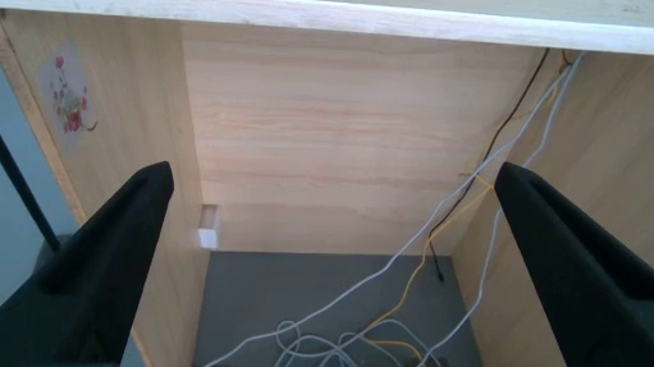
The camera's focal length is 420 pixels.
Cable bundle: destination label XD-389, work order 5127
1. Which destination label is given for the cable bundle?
XD-389
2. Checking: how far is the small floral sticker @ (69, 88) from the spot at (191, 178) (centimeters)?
59.8 cm.
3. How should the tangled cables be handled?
Untangle gently, without yanking
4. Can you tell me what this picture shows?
The inside of a light wooden desk or cabinet with white, yellow and black cables hanging down to a grey floor, seen between two black gripper fingers.
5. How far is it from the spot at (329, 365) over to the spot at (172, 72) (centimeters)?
78.7 cm.
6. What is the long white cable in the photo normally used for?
Carrying power or data
